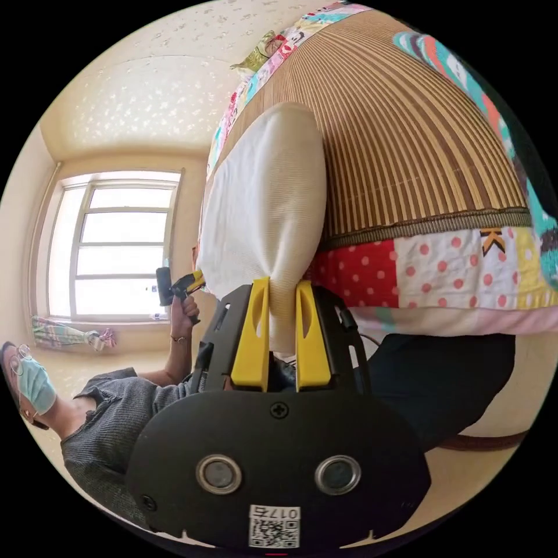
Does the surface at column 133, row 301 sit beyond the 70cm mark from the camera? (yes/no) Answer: Yes.
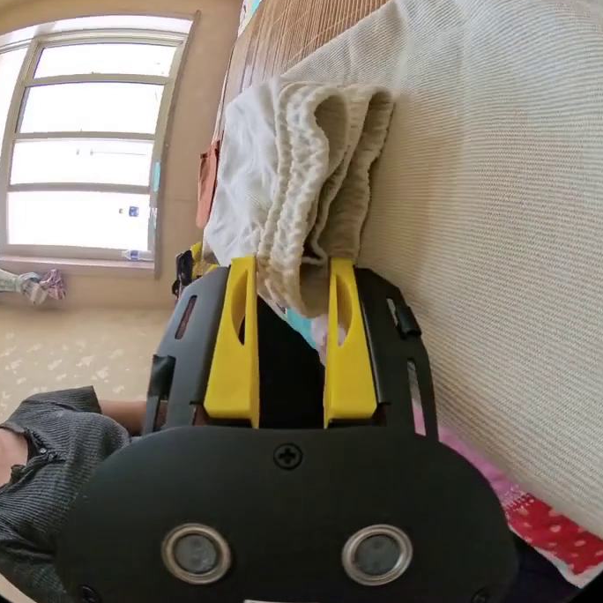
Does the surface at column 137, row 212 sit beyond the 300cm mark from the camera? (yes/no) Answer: No.
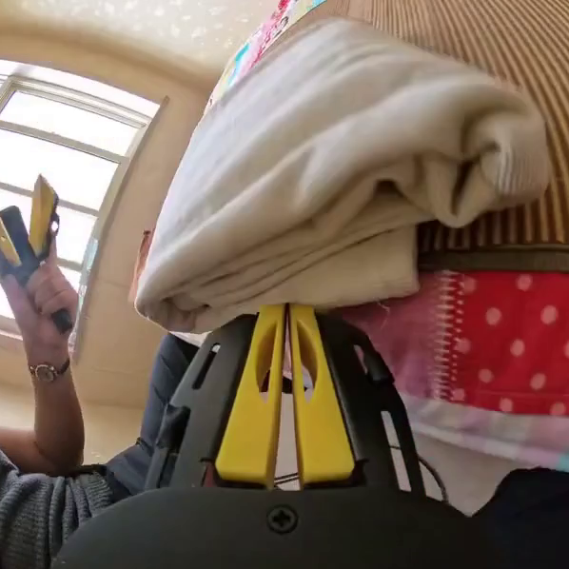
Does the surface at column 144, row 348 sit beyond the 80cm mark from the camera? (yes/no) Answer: Yes.
